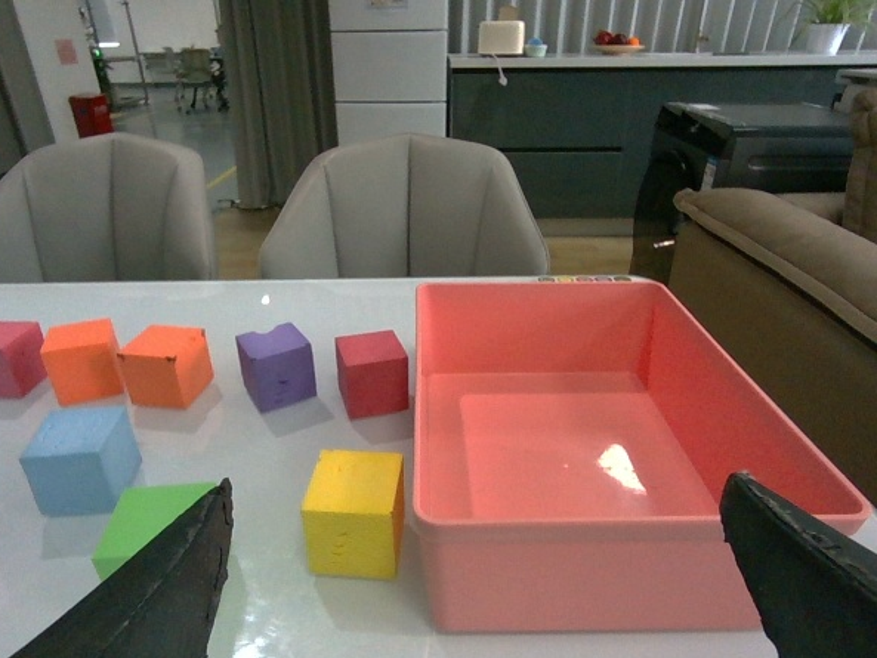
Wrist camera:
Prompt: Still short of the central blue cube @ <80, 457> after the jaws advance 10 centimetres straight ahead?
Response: Yes.

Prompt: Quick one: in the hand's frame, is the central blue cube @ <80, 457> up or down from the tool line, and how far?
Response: It's 20.9 centimetres down.

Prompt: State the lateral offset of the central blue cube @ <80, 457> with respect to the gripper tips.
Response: 25.0 centimetres to the left, approximately.

